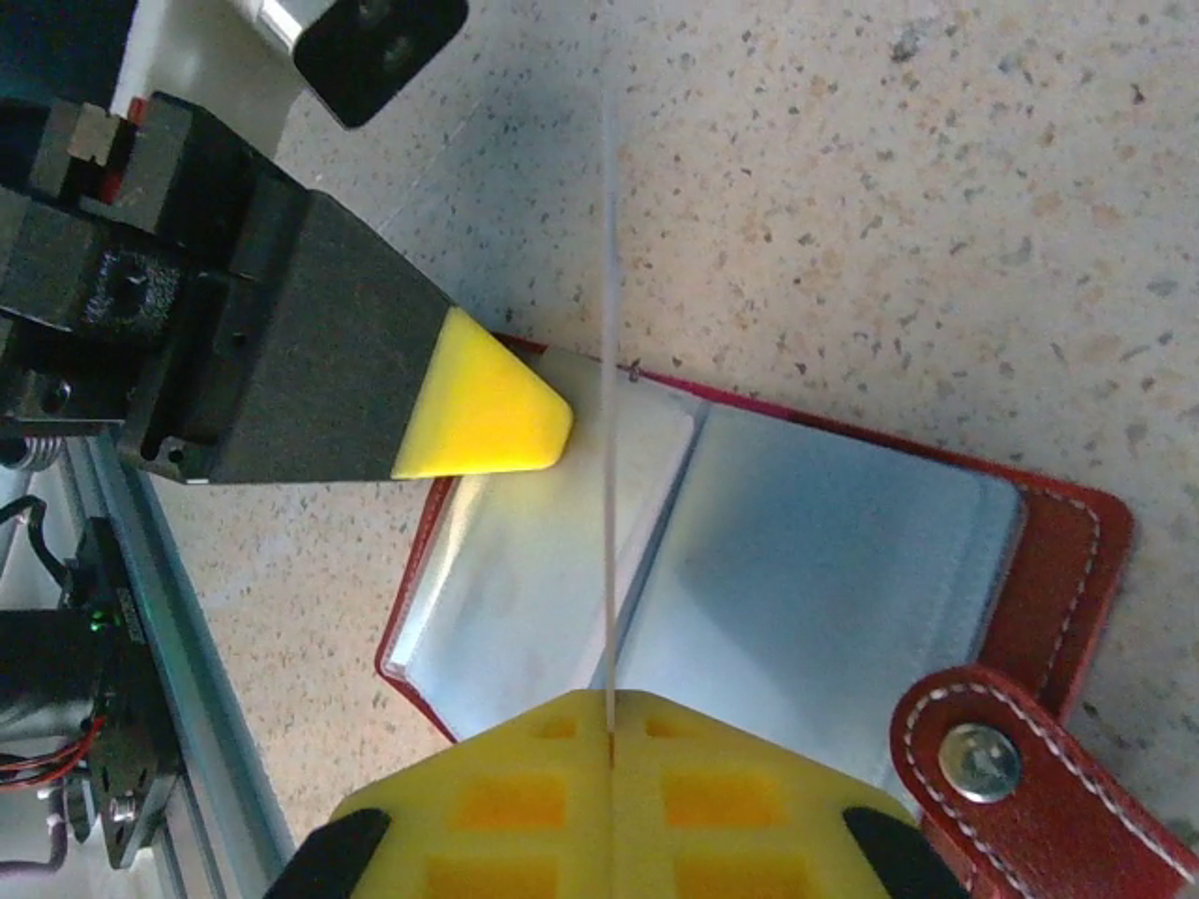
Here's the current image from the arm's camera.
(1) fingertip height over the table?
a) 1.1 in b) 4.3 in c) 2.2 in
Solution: c) 2.2 in
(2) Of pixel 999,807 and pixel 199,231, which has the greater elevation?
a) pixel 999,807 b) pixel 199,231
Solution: b) pixel 199,231
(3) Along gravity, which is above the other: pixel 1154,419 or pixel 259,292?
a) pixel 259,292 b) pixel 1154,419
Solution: a) pixel 259,292
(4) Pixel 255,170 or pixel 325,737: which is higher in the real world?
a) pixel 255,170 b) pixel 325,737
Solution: a) pixel 255,170
